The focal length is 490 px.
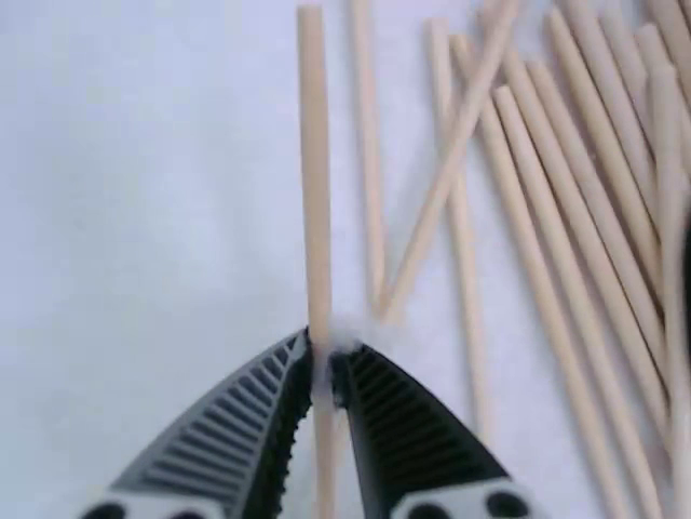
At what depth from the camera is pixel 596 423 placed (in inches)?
5.79

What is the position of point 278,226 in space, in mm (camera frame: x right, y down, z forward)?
(-22, -11, 154)

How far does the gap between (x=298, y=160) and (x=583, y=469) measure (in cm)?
13.1

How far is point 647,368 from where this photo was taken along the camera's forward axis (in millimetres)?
138

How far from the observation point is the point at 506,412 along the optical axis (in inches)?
6.10

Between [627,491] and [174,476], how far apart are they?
0.141m

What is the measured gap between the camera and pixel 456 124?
13.7 cm

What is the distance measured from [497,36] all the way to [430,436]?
0.331ft

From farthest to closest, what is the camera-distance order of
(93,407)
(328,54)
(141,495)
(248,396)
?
(93,407)
(328,54)
(248,396)
(141,495)

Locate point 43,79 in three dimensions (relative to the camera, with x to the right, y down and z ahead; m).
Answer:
(-0.099, -0.059, 0.160)

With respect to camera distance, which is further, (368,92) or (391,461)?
(368,92)

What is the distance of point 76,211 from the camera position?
0.169m

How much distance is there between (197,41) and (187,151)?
0.106 feet

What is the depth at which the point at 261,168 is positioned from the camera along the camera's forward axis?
0.494 ft

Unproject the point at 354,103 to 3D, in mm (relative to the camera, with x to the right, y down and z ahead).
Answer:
(2, -45, 140)

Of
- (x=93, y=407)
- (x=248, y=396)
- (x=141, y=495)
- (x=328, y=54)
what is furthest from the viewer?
(x=93, y=407)

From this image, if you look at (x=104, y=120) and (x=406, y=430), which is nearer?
(x=406, y=430)

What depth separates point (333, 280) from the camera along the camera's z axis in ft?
0.510

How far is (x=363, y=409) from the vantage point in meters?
0.104

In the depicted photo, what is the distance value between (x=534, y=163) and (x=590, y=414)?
76 mm

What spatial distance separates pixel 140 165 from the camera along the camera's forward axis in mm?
159

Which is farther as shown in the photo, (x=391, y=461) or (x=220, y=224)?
(x=220, y=224)

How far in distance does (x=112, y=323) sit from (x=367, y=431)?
0.119 metres
